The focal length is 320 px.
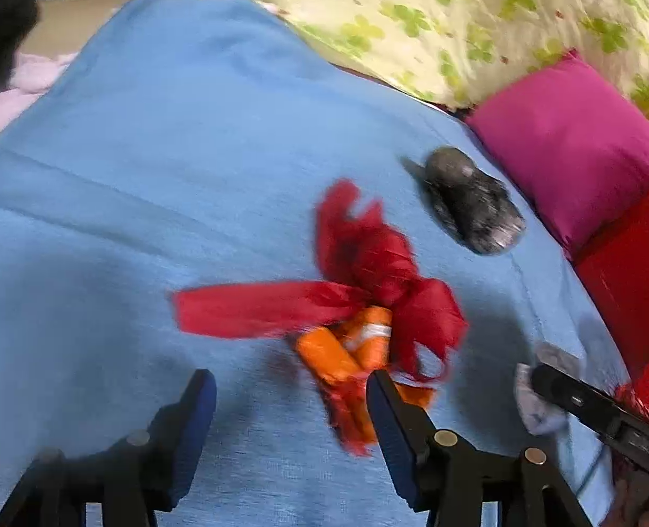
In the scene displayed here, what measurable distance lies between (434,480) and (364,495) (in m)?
0.080

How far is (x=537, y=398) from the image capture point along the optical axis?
0.509 feet

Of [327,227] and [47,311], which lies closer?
[47,311]

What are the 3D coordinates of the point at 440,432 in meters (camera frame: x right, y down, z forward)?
(0.033, 0.045, 0.077)

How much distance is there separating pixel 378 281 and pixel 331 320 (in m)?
0.034

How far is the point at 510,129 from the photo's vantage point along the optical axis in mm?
485

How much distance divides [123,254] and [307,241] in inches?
4.34

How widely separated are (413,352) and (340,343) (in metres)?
0.038

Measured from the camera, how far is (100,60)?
0.829 feet

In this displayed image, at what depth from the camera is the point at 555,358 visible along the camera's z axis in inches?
6.55

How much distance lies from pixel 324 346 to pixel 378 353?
26mm

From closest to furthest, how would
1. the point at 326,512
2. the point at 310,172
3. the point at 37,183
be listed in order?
1. the point at 326,512
2. the point at 37,183
3. the point at 310,172

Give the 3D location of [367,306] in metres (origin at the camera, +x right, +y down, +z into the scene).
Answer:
(0.022, 0.022, 0.164)

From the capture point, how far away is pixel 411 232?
0.823 ft

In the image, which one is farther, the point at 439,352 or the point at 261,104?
the point at 261,104

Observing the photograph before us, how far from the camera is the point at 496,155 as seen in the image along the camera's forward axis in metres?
0.526

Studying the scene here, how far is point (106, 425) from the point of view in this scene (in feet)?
0.325

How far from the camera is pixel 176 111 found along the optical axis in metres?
0.245

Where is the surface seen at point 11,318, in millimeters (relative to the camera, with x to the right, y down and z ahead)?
(-152, 23, 101)

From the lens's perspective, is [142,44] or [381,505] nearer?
[381,505]

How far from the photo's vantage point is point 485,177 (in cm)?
27.1

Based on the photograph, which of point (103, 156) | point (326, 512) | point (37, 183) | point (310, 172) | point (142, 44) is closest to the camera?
point (326, 512)

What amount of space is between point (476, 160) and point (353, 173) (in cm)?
30.7
